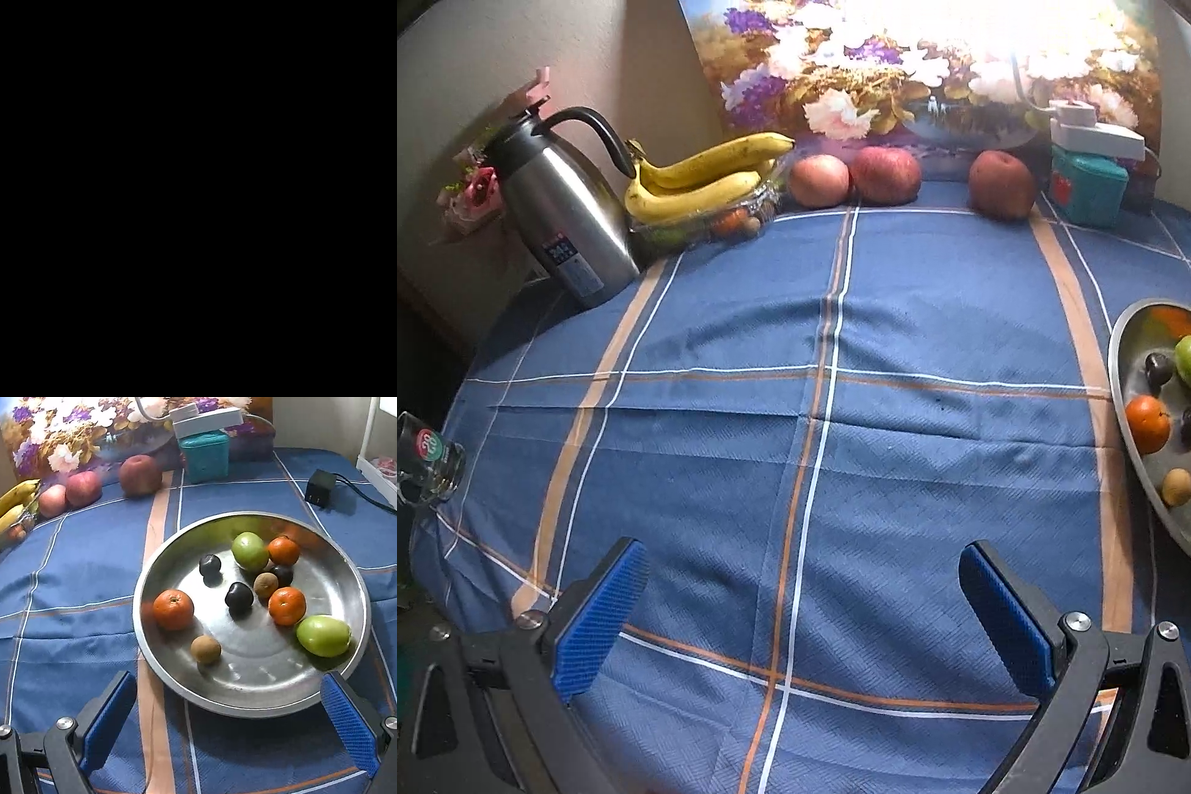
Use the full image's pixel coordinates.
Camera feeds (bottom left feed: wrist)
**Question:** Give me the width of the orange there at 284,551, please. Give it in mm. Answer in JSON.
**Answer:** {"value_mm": 36}

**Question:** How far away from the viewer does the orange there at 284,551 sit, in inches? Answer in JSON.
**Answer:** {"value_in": 10.0}

